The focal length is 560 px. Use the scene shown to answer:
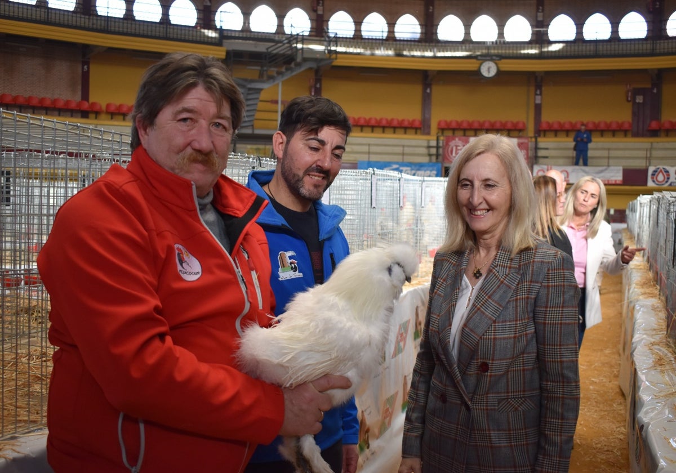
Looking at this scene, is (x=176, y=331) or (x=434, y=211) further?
(x=434, y=211)

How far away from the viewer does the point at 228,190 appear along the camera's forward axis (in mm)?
1553

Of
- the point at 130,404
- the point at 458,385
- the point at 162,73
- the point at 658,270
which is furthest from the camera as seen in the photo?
the point at 658,270

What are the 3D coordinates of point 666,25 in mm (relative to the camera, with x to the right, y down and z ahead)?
(12716, -8197, 21578)

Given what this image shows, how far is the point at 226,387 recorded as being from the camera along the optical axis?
1.16 metres

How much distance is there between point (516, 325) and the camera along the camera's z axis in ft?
5.98

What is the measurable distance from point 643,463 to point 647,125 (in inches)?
902

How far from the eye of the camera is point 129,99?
20250 millimetres

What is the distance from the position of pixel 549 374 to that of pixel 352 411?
29.0 inches

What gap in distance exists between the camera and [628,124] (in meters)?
21.4

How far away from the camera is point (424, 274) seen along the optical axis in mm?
7270

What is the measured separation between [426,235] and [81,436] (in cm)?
729

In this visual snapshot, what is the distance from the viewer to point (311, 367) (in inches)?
51.7

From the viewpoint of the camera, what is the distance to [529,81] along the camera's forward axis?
2261 cm

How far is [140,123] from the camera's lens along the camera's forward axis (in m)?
1.33

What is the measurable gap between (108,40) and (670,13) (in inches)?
821

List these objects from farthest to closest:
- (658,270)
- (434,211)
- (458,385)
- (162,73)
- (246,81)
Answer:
(246,81) → (434,211) → (658,270) → (458,385) → (162,73)

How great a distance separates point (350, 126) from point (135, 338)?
1.34m

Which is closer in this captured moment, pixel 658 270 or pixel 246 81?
pixel 658 270

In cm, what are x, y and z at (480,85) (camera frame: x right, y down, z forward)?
(586, -620, 2292)

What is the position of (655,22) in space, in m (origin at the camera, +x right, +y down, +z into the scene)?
(12.35, -8.32, 21.67)

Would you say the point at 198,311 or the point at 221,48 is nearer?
the point at 198,311

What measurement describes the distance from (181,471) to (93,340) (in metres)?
0.36
